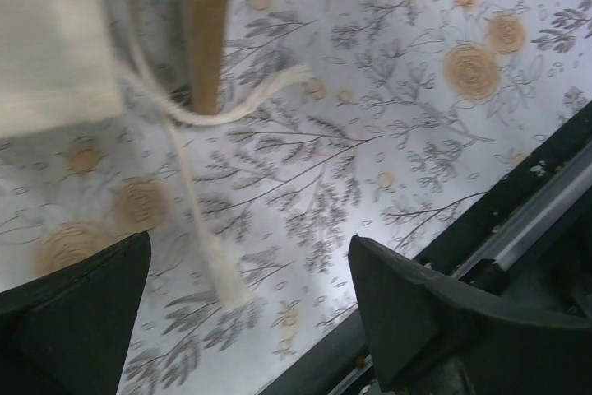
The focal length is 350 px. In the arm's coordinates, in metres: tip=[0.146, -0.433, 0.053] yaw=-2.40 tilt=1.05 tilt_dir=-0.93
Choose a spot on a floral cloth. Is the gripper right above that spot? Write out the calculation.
Floral cloth: pixel (377, 146)
Going straight down, the gripper lands at: (237, 249)
Gap right in the image ~ 0.082 m
Gap up in the image ~ 0.061 m
Image right, in the arm's axes = (cos(yaw), sin(yaw)) = (cos(-2.40), sin(-2.40)) = (-0.737, -0.675)
Image up, in the arm's axes = (-sin(yaw), cos(yaw)) = (0.675, -0.737)
Move = gap right * image right + gap up * image up = 0.082 * (-0.737, -0.675) + 0.061 * (0.675, -0.737) = (-0.019, -0.100) m
Target = tip + move = (0.146, -0.433) + (-0.019, -0.100) = (0.127, -0.533) m
Length of the move = sqrt((-0.019)**2 + (-0.100)**2) = 0.102 m
Lined up (within 0.02 m)? 0.102 >= 0.02, so no
